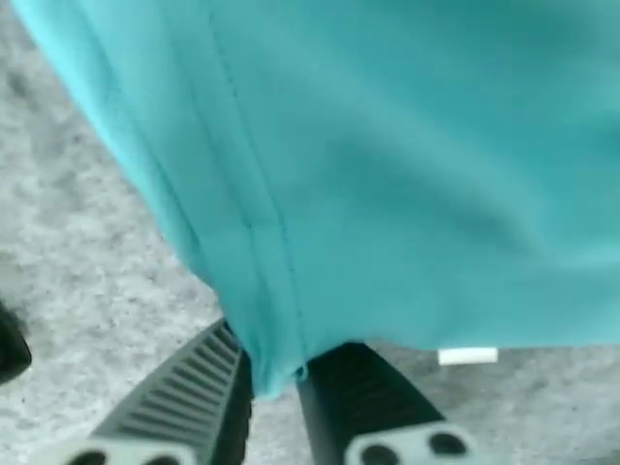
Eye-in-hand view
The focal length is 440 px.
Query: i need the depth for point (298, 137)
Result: The distance from the camera to point (298, 137) is 9.5 cm.
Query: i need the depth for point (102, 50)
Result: The distance from the camera to point (102, 50) is 8.2 cm.
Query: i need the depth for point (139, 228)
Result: The distance from the camera to point (139, 228) is 10.6 cm.
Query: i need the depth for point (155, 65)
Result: The distance from the camera to point (155, 65) is 8.4 cm.
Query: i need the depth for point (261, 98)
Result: The distance from the camera to point (261, 98) is 8.9 cm.
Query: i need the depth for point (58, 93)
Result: The distance from the camera to point (58, 93) is 8.8 cm.
